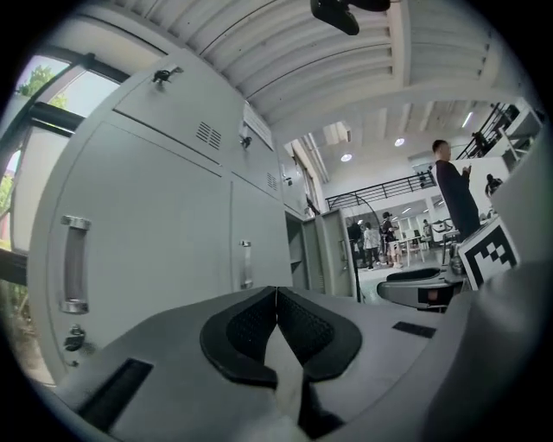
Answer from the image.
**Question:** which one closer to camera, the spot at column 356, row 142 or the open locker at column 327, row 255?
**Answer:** The open locker at column 327, row 255 sits closer.

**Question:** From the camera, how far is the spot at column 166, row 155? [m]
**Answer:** 0.172 m or so.

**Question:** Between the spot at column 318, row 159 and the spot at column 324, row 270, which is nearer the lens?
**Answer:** Closer: the spot at column 324, row 270

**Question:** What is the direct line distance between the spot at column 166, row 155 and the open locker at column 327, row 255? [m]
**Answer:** Close to 0.679 m.

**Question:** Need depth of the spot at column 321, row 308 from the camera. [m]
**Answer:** Somewhere near 0.068 m.

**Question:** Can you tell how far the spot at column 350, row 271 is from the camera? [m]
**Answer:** I'd say 0.507 m.

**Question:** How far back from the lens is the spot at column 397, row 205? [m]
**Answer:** That's 4.147 m.

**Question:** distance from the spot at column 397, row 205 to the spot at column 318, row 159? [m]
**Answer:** roughly 3.839 m

